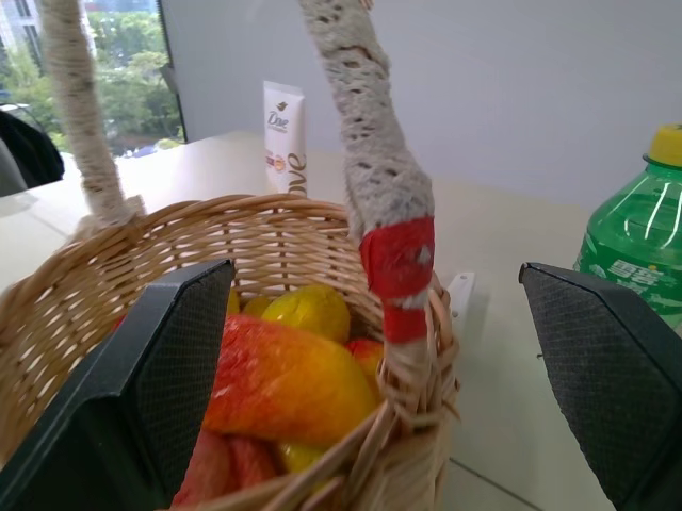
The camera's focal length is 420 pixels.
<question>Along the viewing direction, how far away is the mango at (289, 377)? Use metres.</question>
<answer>0.168m</answer>
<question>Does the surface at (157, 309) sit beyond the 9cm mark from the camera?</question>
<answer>No</answer>
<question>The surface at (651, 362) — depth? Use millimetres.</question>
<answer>61mm</answer>
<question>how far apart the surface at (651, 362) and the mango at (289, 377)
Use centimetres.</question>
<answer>12.9cm</answer>
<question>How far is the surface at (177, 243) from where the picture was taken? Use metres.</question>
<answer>0.252m</answer>
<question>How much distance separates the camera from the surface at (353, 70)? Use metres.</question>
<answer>0.102m</answer>
